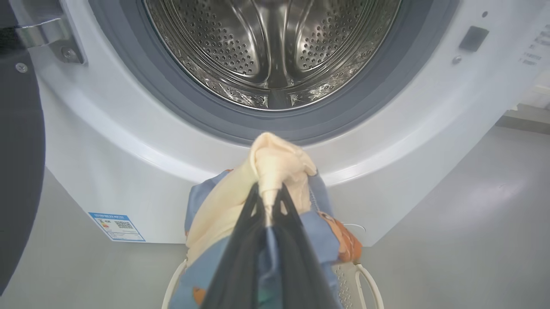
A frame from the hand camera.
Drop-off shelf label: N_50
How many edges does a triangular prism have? A triangular prism has nine edges.
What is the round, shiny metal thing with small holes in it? It is the drum of a washing machine.
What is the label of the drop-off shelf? The drop-off shelf label is N_50.
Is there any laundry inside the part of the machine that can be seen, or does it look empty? The visible part of the inside looks empty.
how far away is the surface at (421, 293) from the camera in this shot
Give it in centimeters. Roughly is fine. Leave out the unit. 47
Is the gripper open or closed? The gripper looks closed, with its fingers together at the tips.
